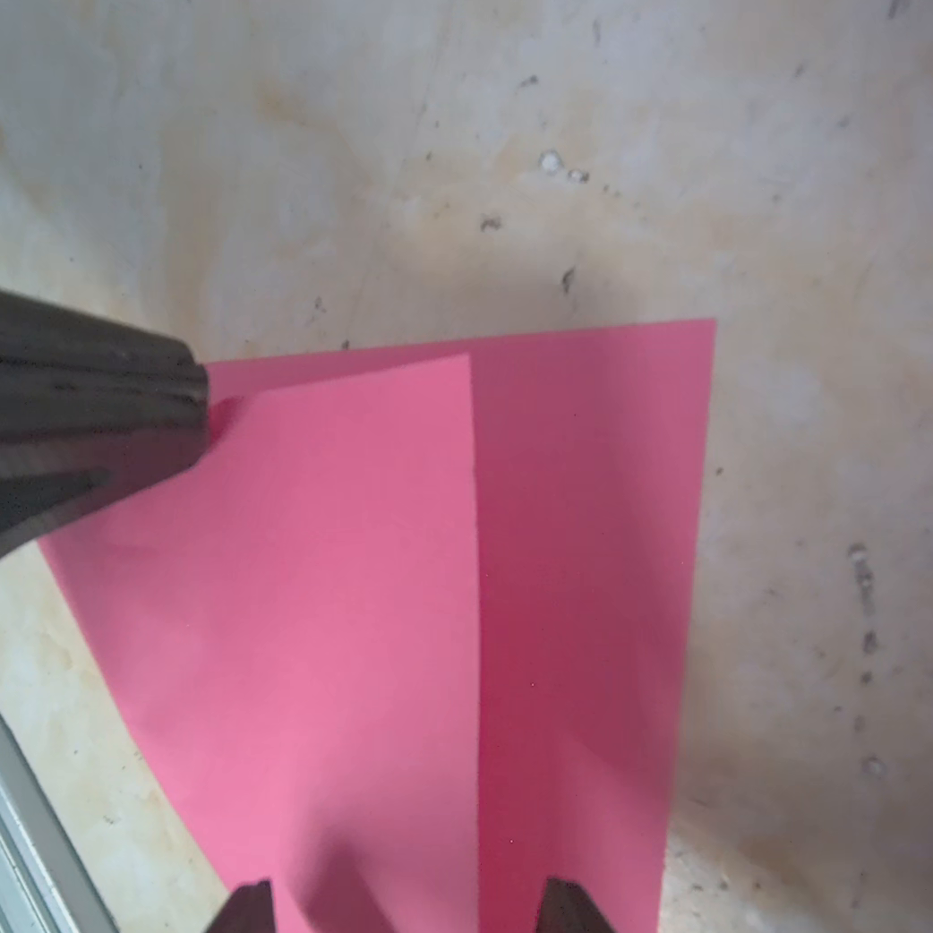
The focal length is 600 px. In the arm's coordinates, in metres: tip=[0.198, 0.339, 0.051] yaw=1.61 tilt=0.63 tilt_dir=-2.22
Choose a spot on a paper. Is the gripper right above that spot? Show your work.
Paper: at (593, 403)
Where the gripper would land: (501, 794)
Offset right in the image ~ 0.018 m
Offset up in the image ~ 0.074 m
Image right, in the arm's axes = (cos(yaw), sin(yaw)) = (cos(1.61), sin(1.61)) = (-0.039, 0.999)
Image up, in the arm's axes = (-sin(yaw), cos(yaw)) = (-0.999, -0.039)
Move = offset right * image right + offset up * image up = 0.018 * (-0.039, 0.999) + 0.074 * (-0.999, -0.039) = (-0.075, 0.015) m
Target = tip + move = (0.198, 0.339) + (-0.075, 0.015) = (0.123, 0.354) m
Length of the move = sqrt((-0.075)**2 + 0.015**2) = 0.076 m
Lined up (within 0.02 m)? 0.076 >= 0.02, so no
